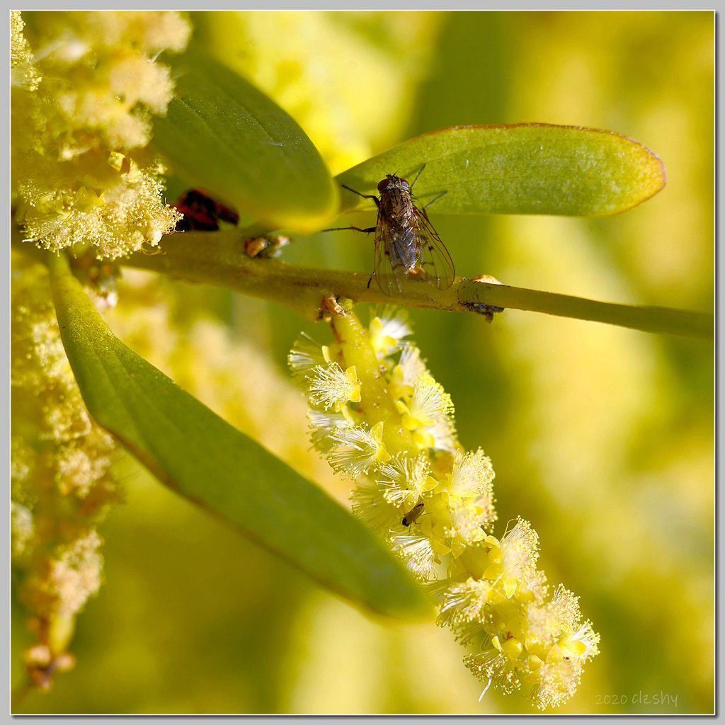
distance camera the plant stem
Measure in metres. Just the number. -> 0.078
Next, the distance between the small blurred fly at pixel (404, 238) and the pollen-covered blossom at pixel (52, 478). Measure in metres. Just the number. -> 0.034
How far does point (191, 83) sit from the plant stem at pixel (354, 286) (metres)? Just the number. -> 0.017
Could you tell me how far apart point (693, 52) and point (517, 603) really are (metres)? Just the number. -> 0.085
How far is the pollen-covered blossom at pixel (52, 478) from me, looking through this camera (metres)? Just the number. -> 0.093
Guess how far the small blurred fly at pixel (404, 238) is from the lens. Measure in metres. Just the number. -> 0.093
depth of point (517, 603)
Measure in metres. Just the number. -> 0.077
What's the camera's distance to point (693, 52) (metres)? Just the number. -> 0.138
